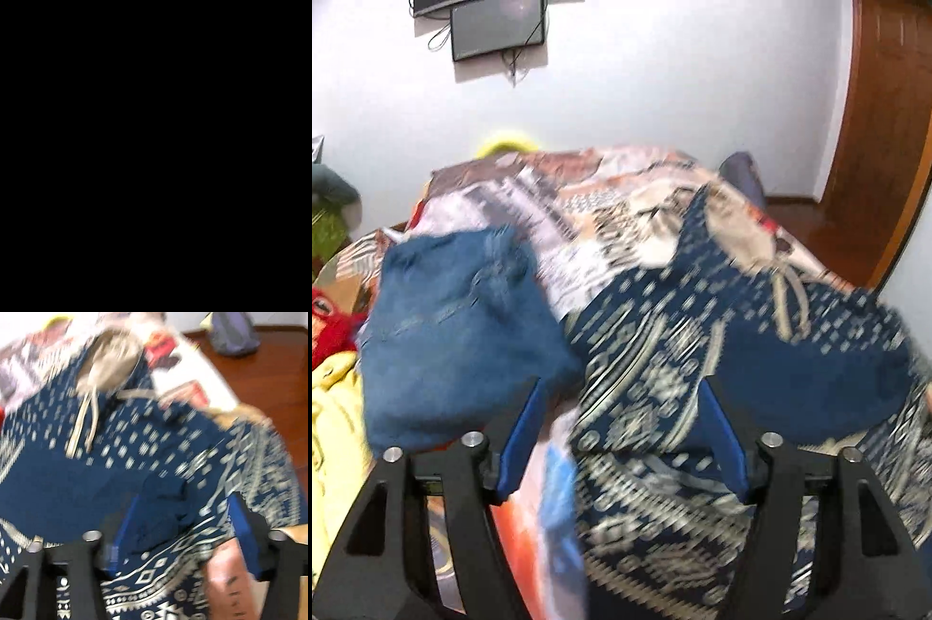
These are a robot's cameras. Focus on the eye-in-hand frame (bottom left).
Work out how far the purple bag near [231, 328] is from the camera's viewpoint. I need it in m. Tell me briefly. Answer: It's about 1.02 metres away.
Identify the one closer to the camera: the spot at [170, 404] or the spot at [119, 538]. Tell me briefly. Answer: The spot at [119, 538] is the nearer one.
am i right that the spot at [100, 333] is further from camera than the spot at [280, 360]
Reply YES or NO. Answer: NO.
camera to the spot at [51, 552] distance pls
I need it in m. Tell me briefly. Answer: The spot at [51, 552] sits about 0.07 metres away.
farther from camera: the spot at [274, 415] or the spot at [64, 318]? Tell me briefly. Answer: Looks like the spot at [64, 318].
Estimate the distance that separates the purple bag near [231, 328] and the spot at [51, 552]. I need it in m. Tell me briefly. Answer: Roughly 1.42 metres in a straight line.
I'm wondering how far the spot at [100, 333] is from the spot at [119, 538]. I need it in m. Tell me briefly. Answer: Best guess: 0.52 metres.
